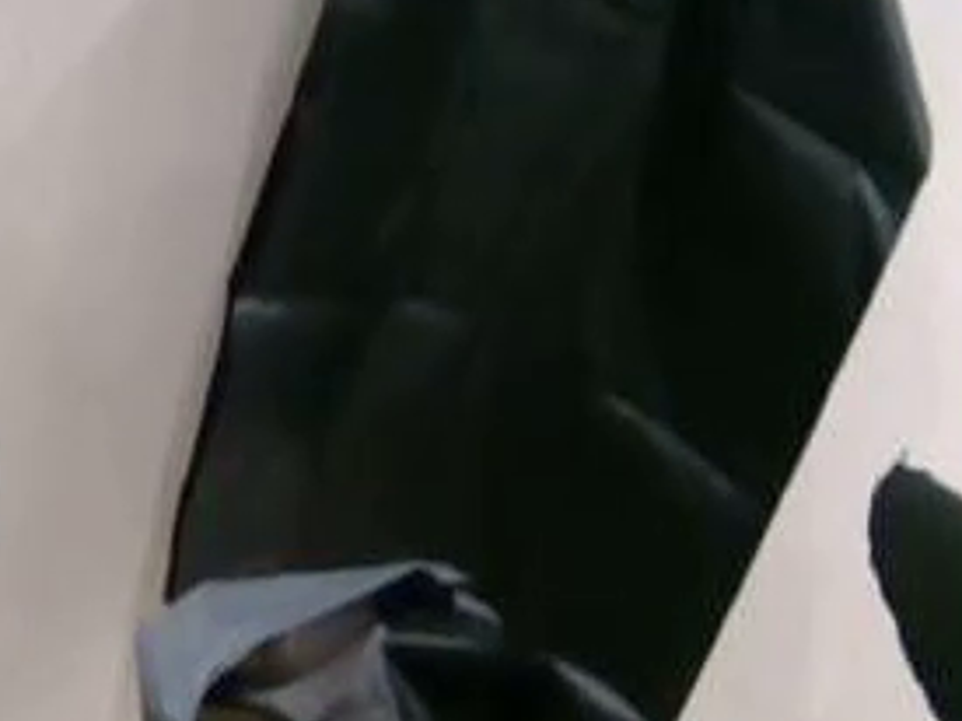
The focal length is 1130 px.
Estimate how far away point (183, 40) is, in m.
0.48
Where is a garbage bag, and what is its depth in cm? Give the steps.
Location: (596, 169)
Endpoints: (300, 73), (894, 235)
Span in pixels = √((894 - 300)² + (235 - 73)²) = 616 px
True span ≈ 25.9 cm
Depth = focal length × true span / span in pixels = 1130 × 25.9 / 616 = 47.5 cm
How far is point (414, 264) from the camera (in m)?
0.51
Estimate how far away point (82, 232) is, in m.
0.50
